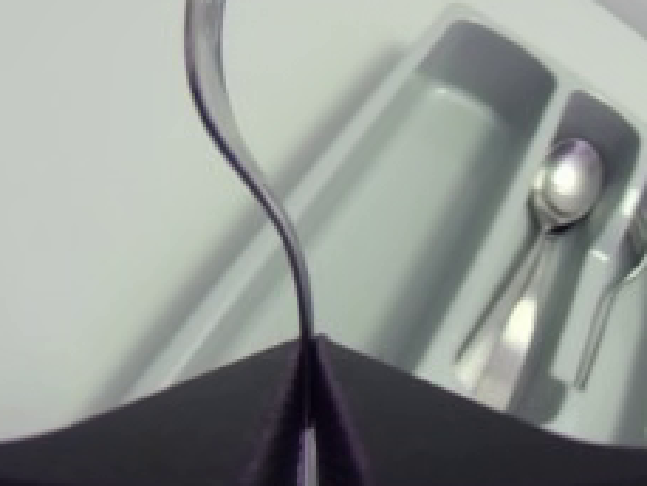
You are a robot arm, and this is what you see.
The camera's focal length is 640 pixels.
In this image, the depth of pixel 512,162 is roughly 13.6 inches.
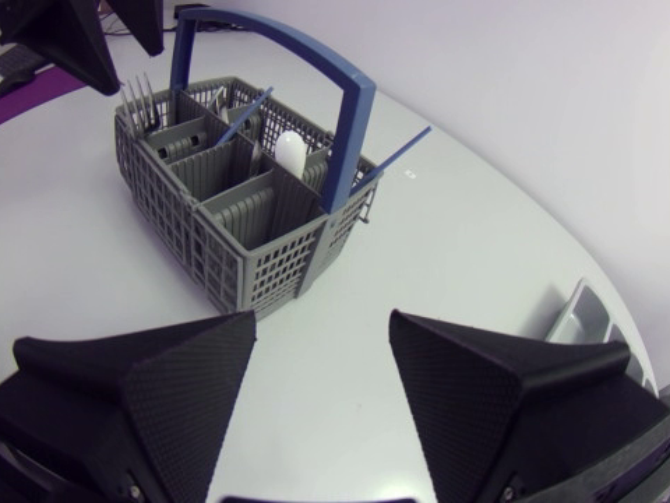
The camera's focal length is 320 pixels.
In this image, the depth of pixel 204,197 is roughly 10.3 inches.
